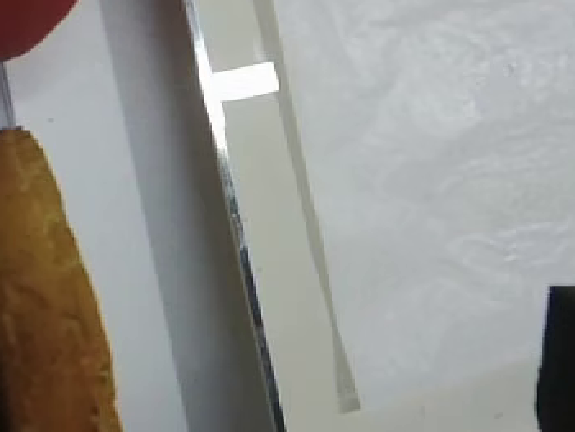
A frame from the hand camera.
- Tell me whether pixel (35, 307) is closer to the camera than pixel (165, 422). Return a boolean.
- true
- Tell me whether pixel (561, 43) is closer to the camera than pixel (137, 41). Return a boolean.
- false
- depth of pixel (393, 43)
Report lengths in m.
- roughly 0.28 metres
